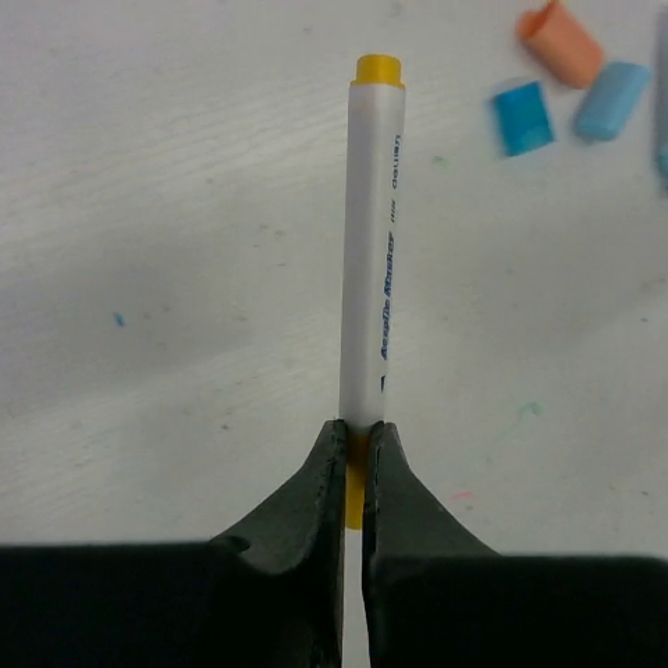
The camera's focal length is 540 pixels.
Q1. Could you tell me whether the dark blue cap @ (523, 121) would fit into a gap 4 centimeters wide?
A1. yep

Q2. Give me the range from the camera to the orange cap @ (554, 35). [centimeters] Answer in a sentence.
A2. Looking through the camera, the orange cap @ (554, 35) is about 25.4 centimeters away.

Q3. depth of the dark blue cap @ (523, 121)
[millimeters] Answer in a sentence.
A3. The dark blue cap @ (523, 121) sits 262 millimeters from the camera.

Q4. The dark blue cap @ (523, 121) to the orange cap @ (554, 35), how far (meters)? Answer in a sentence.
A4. The actual distance between the dark blue cap @ (523, 121) and the orange cap @ (554, 35) is close to 0.041 meters.

